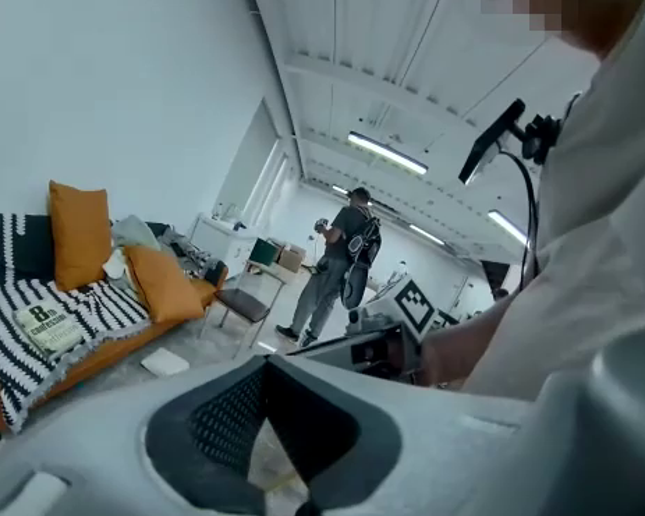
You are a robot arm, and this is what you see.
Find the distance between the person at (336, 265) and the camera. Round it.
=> 1.9 metres
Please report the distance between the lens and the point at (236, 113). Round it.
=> 1.8 metres
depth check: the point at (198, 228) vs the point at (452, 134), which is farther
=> The point at (452, 134)
